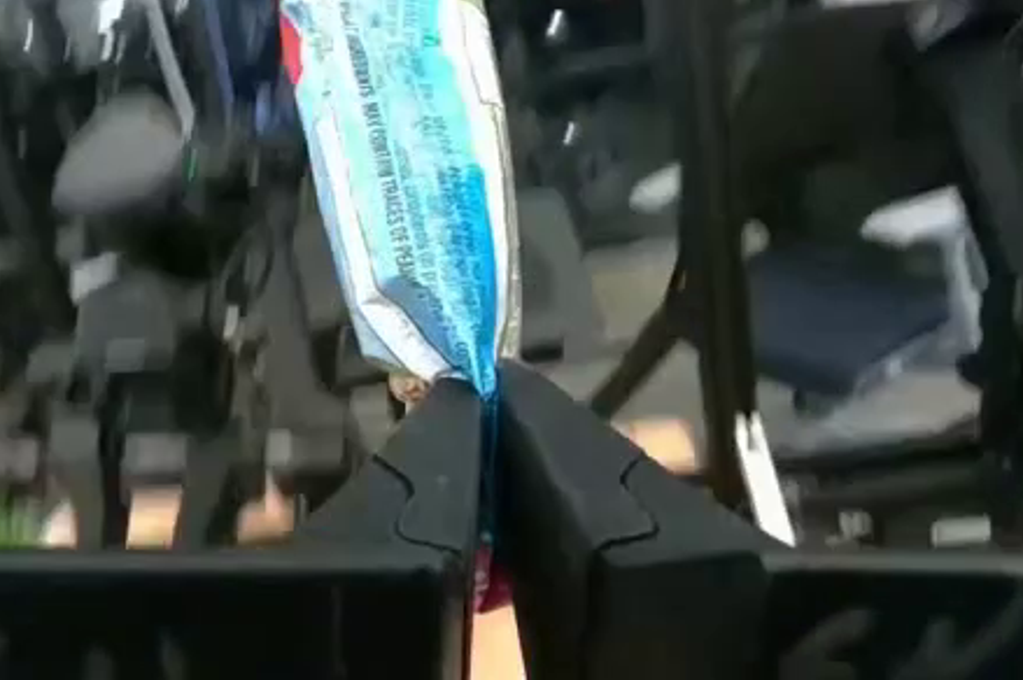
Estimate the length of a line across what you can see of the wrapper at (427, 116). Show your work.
Real size ≈ 2.8 cm
Edge pixels: (308, 139), (503, 103)
Apparent size = √((503 - 308)² + (139 - 103)²) = 198 px
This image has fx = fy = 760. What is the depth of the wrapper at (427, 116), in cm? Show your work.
Distance from the camera = focal length × real size / apparent size = 760 × 2.8 / 198 = 10.7 cm
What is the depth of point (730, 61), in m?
0.516
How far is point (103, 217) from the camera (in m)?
0.350
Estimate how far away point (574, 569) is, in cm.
6.8
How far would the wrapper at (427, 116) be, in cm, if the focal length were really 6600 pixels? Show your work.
Distance from the camera = focal length × real size / apparent size = 6600 × 2.8 / 198 = 93.3 cm
